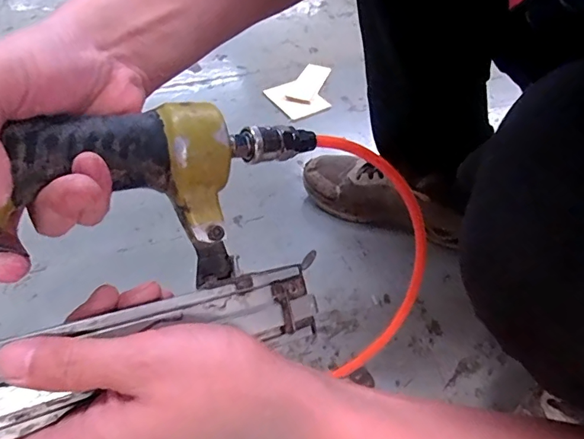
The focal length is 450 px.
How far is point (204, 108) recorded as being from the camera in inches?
9.85

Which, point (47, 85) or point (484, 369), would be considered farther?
point (484, 369)

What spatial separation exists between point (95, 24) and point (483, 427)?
0.283m

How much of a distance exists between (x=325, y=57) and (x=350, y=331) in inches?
27.56

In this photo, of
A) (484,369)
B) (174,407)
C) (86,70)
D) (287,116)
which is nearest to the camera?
(174,407)

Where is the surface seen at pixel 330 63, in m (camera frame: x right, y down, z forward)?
(0.087, -0.354, 1.033)

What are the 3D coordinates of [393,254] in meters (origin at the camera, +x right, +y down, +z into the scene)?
(0.146, 0.050, 0.653)

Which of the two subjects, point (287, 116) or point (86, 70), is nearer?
point (86, 70)

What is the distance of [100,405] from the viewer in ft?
0.623

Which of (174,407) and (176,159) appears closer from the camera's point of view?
(174,407)

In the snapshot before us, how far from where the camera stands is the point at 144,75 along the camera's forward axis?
261mm

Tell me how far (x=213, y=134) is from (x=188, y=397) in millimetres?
128

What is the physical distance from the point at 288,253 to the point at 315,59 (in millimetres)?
579

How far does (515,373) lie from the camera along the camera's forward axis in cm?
53.5

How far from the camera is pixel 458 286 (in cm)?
60.4

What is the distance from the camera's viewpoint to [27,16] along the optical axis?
123.3 centimetres

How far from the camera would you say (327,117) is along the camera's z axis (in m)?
0.895

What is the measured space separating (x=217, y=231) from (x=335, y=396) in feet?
0.338

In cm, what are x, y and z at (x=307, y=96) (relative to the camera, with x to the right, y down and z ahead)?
(3.2, -25.2, 92.8)

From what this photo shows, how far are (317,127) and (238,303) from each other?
2.242 feet

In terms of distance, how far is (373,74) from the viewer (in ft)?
1.780

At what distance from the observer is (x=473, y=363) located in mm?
541

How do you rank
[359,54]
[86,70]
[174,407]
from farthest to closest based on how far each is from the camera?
[359,54], [86,70], [174,407]
